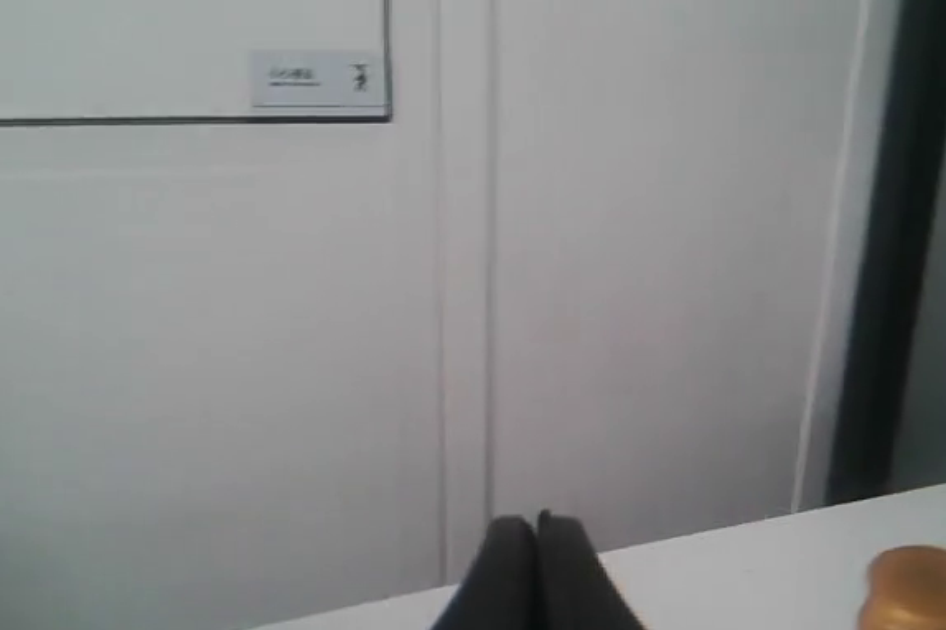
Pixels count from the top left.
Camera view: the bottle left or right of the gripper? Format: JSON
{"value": "right"}
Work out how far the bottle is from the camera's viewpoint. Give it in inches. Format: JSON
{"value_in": 10.1}
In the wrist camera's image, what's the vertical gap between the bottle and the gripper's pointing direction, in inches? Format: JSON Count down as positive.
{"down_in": 3.7}
